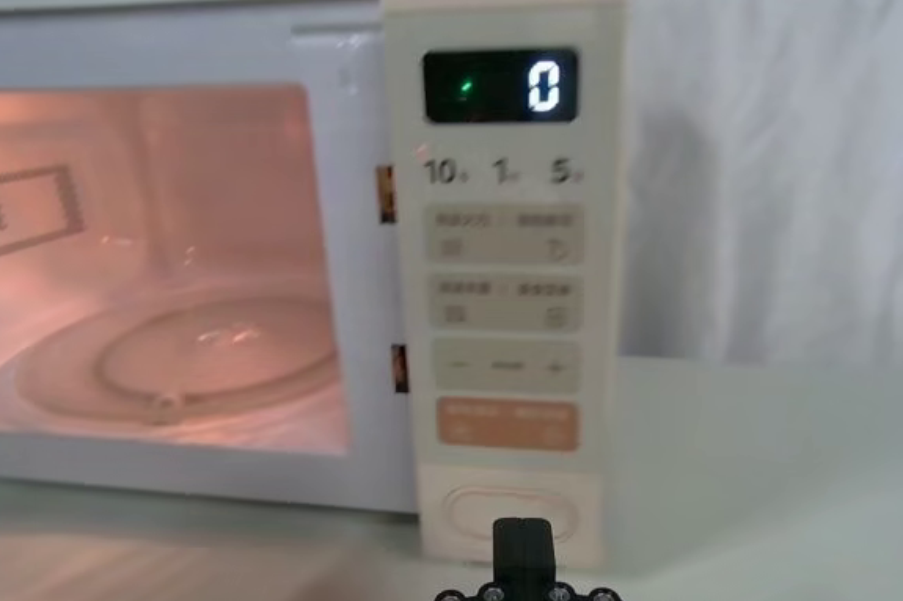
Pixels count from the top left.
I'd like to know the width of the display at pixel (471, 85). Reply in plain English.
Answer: Around 2.2 cm, I'd say.
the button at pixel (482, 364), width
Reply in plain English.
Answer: Close to 2.0 cm.
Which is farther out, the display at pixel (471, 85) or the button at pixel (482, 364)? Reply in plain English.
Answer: It's the button.
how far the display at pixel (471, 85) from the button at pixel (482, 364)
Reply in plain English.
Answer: About 10.3 cm.
